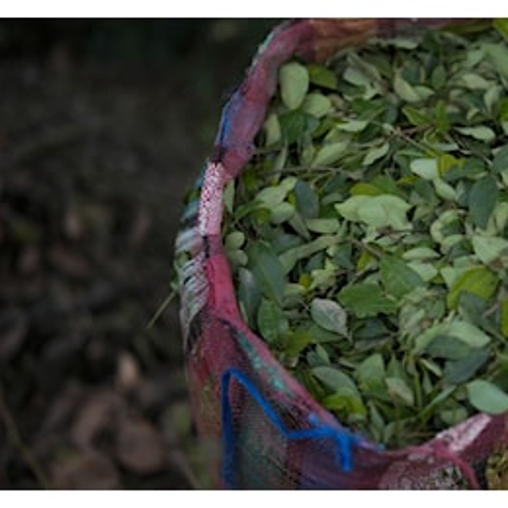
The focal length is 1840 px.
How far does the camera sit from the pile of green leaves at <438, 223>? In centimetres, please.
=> 135.9
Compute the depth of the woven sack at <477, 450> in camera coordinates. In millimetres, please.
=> 1245
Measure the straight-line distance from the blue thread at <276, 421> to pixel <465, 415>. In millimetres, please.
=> 131
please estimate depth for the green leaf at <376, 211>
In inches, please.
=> 53.5
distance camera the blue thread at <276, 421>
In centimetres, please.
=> 126.8
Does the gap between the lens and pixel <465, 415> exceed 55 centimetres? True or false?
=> true
